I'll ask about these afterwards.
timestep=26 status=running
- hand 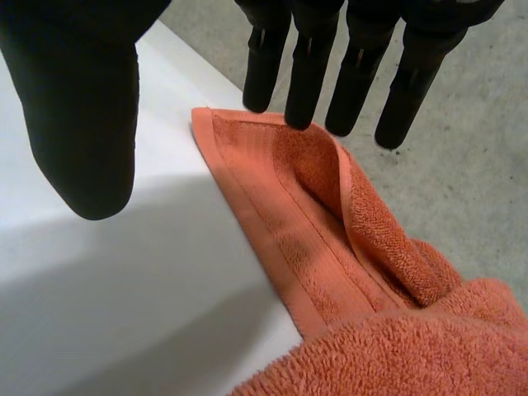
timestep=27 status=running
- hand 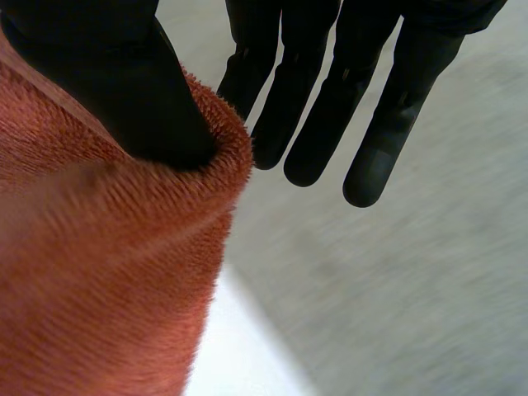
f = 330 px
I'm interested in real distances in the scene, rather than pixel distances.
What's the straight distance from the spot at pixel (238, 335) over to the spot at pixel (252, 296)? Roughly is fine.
10 cm

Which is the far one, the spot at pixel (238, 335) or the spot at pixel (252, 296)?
The spot at pixel (252, 296)

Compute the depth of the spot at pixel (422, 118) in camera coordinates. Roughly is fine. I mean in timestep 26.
43 cm

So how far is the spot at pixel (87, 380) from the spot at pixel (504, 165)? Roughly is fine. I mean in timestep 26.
47 cm

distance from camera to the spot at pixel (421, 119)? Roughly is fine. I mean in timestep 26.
43 cm

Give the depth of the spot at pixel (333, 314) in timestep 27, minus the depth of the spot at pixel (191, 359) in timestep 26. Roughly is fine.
46 cm

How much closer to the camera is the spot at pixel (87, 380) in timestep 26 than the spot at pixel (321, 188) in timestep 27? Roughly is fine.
48 cm

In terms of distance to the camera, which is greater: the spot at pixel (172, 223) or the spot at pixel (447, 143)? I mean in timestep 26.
The spot at pixel (447, 143)

